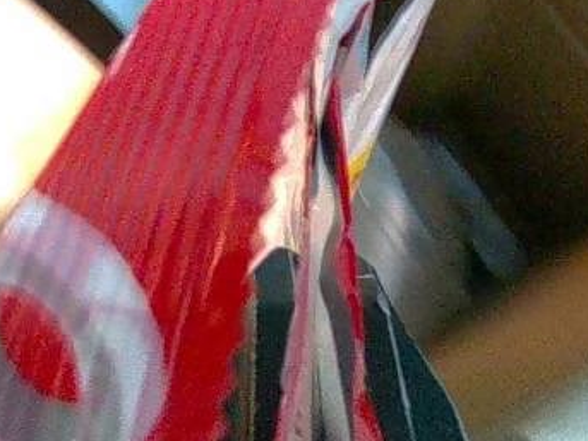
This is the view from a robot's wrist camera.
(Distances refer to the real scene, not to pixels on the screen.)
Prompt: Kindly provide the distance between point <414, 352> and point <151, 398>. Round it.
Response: 1 in

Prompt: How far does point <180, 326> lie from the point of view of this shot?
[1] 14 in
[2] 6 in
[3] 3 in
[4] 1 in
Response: 3

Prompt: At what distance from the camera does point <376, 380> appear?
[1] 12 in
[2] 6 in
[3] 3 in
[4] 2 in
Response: 3

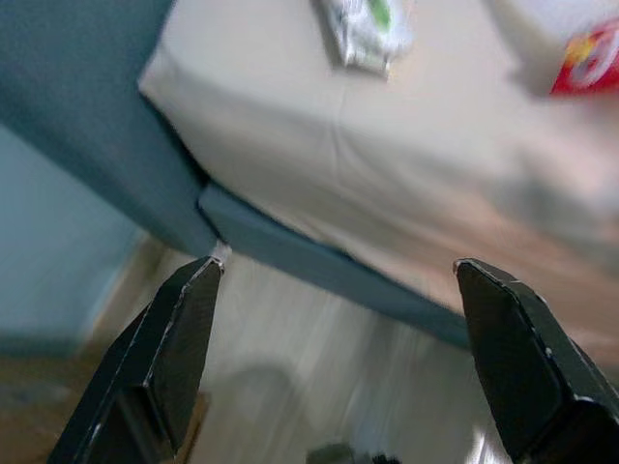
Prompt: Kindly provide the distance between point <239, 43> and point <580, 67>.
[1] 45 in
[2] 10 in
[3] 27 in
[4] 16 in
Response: 2

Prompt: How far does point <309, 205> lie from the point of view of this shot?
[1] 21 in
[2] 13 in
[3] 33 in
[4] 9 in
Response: 2

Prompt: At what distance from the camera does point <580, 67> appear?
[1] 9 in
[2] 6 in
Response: 1

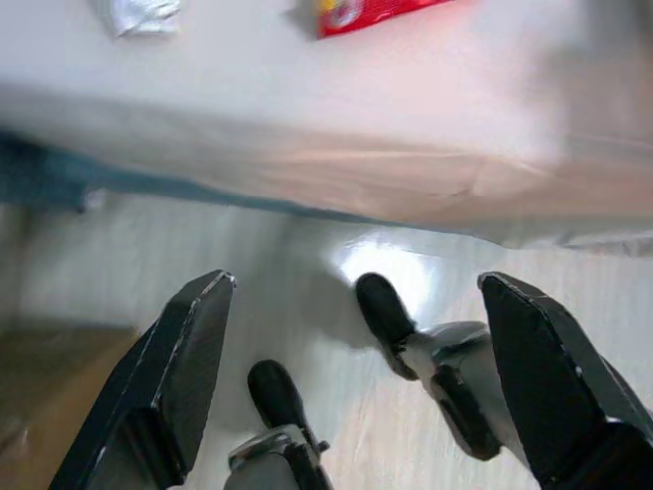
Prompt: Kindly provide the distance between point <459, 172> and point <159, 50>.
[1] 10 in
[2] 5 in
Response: 1

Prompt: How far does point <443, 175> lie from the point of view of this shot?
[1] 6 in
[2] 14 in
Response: 2

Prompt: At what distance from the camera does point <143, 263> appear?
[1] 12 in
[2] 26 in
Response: 2

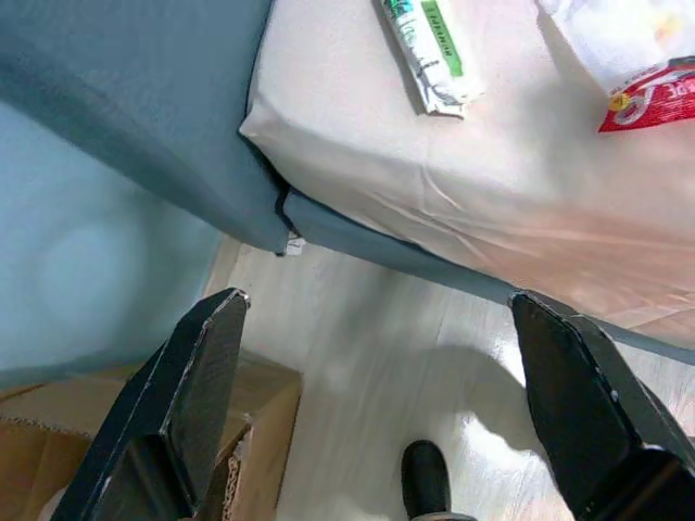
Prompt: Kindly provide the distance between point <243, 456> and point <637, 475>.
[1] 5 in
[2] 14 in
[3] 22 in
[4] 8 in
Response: 2

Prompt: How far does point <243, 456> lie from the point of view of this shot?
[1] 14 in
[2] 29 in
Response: 1

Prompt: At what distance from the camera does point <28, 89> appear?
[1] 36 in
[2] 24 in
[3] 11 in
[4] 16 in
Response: 3

